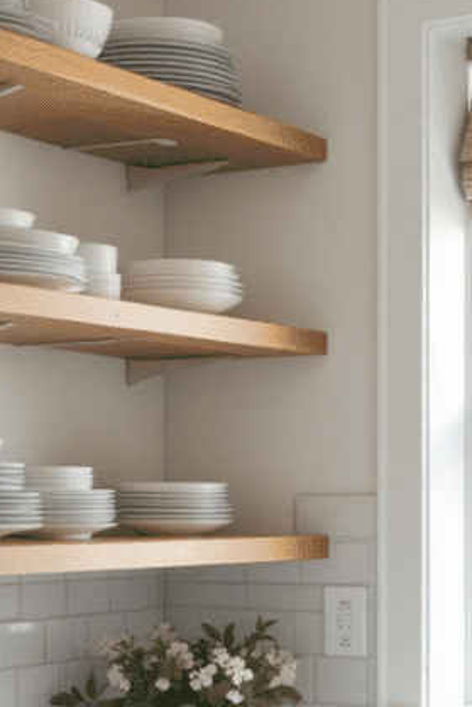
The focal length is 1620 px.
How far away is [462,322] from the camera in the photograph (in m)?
3.08

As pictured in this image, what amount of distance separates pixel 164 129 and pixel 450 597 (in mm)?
1002

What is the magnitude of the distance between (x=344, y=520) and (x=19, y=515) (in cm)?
80

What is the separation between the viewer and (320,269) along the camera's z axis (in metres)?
3.12

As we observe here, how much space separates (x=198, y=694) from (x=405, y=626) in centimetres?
40

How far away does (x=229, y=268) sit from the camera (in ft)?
9.53

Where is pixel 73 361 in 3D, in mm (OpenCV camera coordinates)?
(-302, 16, 3074)

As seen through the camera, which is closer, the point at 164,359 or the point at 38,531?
the point at 38,531

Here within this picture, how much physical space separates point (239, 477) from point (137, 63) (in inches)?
32.5

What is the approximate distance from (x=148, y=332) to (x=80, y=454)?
0.49 meters

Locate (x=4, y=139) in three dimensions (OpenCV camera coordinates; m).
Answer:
(-0.40, -0.37, 2.93)

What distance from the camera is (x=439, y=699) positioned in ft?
9.64

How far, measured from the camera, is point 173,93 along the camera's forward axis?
276cm

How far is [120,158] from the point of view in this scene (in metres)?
3.16

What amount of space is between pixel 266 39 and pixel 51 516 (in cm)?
114

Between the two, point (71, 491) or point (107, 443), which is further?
point (107, 443)

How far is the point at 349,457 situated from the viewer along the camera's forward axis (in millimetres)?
3051

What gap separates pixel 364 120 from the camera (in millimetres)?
3088

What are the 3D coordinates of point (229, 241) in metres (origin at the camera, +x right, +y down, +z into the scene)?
(-0.01, -0.22, 3.25)

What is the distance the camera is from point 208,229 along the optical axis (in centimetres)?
328

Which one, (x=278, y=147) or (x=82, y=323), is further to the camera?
(x=278, y=147)
